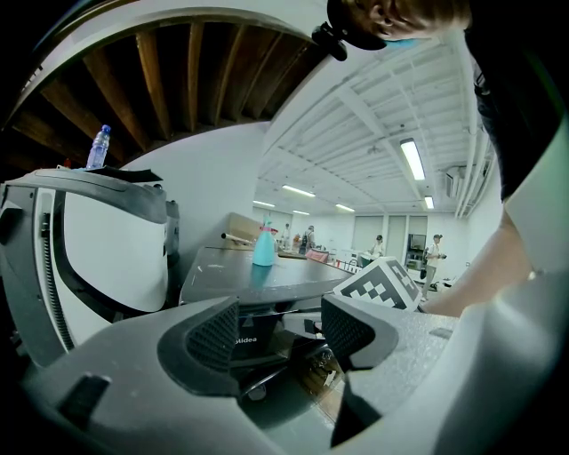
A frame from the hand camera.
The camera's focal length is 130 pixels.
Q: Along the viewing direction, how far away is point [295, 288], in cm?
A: 32.8cm from the camera.
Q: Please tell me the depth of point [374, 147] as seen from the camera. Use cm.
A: Approximately 153.2cm.
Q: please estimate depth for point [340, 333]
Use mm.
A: Somewhere near 66mm.
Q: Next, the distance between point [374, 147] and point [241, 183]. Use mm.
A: Around 1965mm, point to point.
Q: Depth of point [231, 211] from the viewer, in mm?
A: Maybe 1654mm.
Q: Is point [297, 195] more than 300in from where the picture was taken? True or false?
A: false
